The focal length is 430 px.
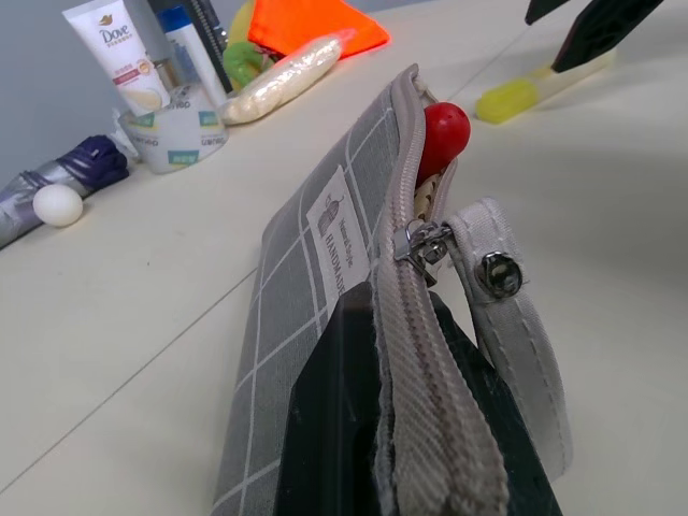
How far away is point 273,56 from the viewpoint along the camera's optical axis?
0.564 metres

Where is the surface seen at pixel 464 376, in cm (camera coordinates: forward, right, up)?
(6.6, 1.9, -1.8)

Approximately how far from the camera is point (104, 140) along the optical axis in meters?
0.461

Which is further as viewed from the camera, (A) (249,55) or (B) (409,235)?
(A) (249,55)

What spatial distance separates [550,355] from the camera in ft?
0.240

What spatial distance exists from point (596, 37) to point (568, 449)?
0.840ft

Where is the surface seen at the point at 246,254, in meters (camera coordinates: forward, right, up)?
(0.268, -0.060, 0.003)

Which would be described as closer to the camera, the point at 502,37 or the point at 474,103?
the point at 474,103

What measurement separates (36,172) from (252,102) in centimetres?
23.7

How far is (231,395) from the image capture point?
0.588ft

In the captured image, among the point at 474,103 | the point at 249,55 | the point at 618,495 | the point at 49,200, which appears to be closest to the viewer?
the point at 618,495

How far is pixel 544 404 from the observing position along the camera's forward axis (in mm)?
76

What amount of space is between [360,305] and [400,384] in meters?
0.021

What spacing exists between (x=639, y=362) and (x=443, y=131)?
9.5 cm

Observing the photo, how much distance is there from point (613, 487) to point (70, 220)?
0.467 metres

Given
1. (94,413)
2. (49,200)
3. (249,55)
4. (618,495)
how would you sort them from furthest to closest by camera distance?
(249,55) > (49,200) > (94,413) > (618,495)

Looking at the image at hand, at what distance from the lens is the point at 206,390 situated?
187 mm

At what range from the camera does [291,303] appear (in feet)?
0.527

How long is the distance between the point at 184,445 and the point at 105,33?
0.413 m

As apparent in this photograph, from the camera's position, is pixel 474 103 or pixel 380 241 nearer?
pixel 380 241

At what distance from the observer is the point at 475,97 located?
340mm

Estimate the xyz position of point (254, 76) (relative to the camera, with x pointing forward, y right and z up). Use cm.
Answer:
(55.8, -11.7, 24.1)

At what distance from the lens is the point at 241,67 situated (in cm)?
54.7
